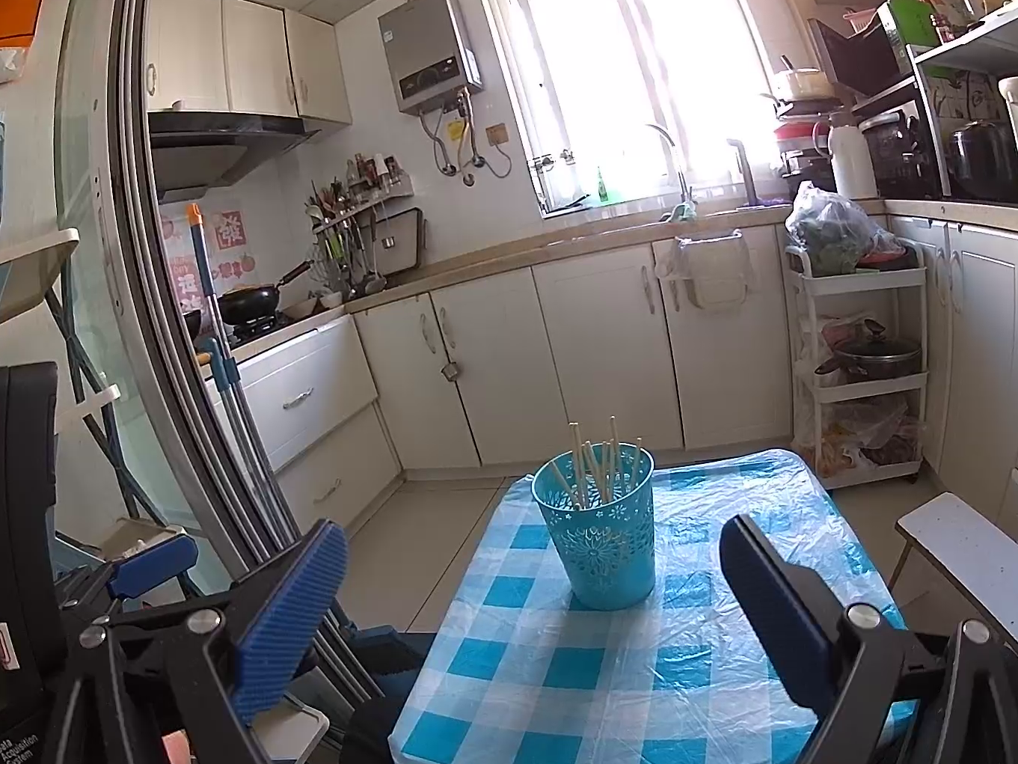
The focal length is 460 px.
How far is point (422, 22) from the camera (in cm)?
142.1
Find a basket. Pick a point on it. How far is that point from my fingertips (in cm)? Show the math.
Where the fingertips would meet: at (537, 521), depth ≈ 12.9 cm
Basket: at (602, 543), depth ≈ 43.3 cm
Ahead = object depth - fingertip depth = 43.3 - 12.9 = 30.4 cm
Right of the fingertips ≈ 6.6 cm
Down from the fingertips ≈ 11.0 cm
Distance = √(ahead² + right² + down²) = √(30.4² + 6.6² + 11.0²) = 33.0 cm
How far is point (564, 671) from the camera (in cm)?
40.8
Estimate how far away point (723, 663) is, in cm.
36.0
